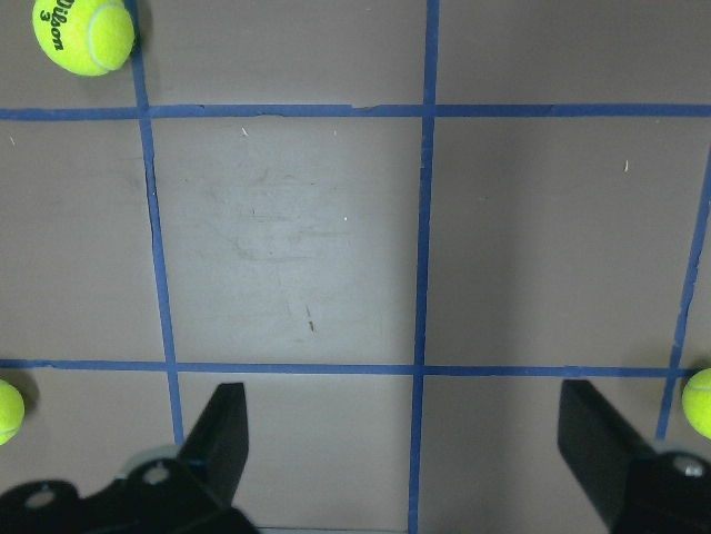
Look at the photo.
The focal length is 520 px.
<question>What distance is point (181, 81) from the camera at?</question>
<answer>I'd estimate 16.7 inches.</answer>
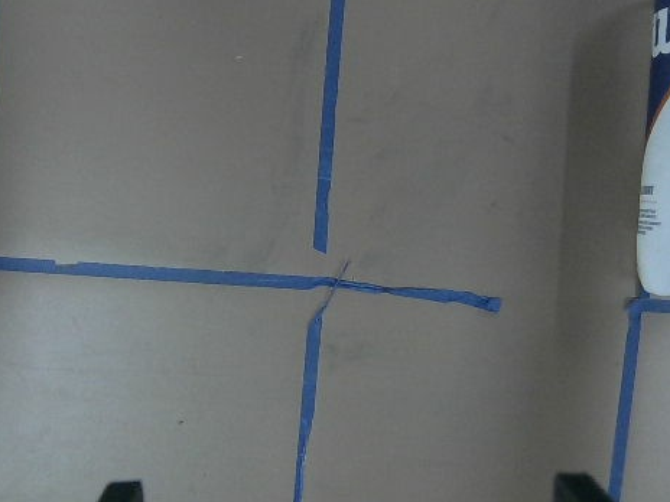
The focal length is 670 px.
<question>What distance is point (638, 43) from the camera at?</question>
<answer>I'd estimate 19.5 inches.</answer>
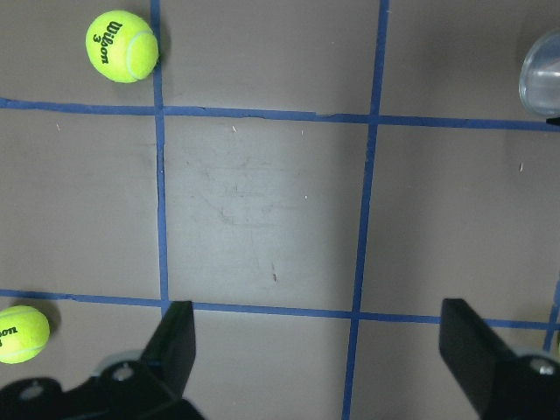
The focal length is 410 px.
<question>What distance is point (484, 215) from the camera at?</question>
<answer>I'd estimate 18.4 inches.</answer>
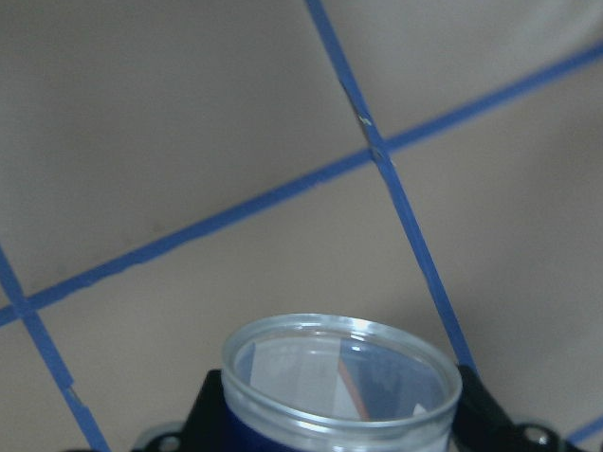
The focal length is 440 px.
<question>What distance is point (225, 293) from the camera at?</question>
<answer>I'd estimate 10.9 inches.</answer>
